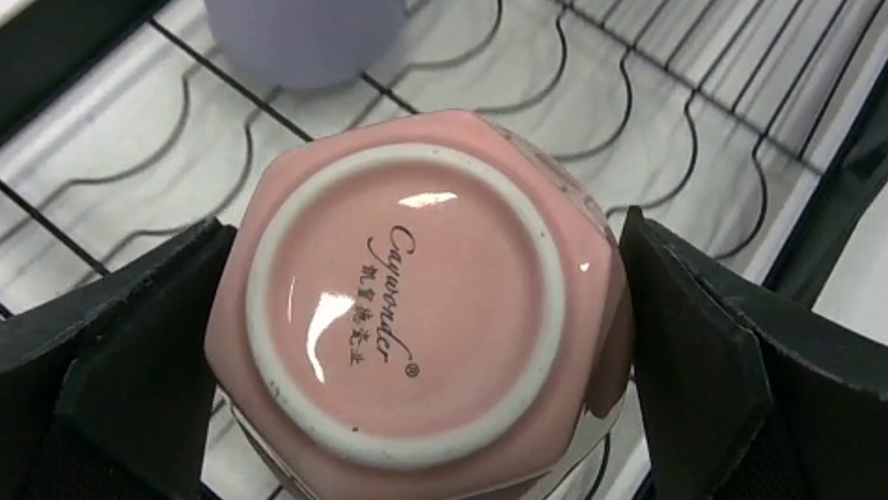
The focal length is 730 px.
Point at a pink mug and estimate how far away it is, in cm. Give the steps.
Pixel: (420, 331)
Edges: (239, 417), (617, 257)
Span in the image = √((617 - 239)² + (417 - 257)²) = 410 px
Actual span ≈ 6.0 cm
Depth = focal length × actual span / span in the image = 730 × 6.0 / 410 = 10.7 cm
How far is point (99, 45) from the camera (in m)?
0.303
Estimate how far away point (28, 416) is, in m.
0.073
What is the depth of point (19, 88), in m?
0.281
